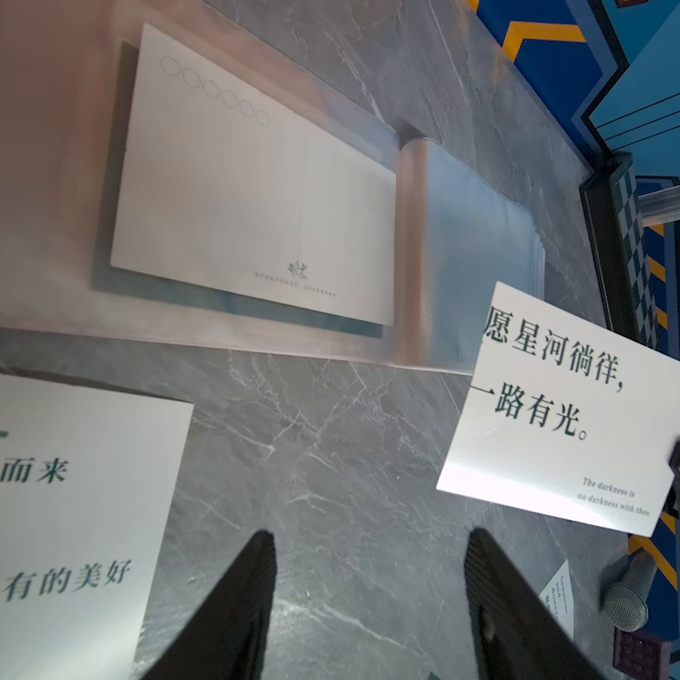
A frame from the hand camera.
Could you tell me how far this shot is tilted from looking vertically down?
38°
